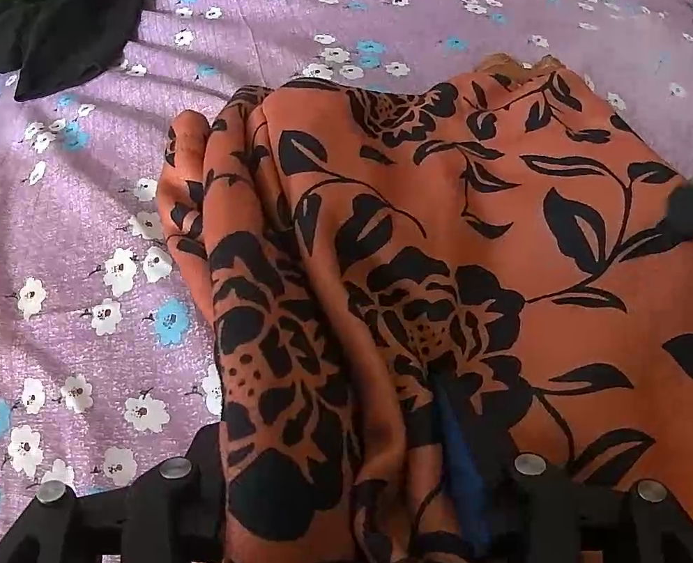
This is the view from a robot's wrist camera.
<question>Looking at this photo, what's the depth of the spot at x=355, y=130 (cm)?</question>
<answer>From the lens, the spot at x=355, y=130 is about 16.3 centimetres away.</answer>
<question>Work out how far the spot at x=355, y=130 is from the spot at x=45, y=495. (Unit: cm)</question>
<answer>Measured in 3D, the distance from the spot at x=355, y=130 to the spot at x=45, y=495 is 15.7 centimetres.</answer>
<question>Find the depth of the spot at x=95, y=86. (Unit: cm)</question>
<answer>In this image, the depth of the spot at x=95, y=86 is roughly 31.2 centimetres.</answer>
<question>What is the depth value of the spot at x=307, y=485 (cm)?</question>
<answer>The distance between the lens and the spot at x=307, y=485 is 7.4 centimetres.</answer>
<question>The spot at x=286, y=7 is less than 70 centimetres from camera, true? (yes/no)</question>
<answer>yes</answer>
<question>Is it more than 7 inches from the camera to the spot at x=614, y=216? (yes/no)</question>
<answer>no</answer>
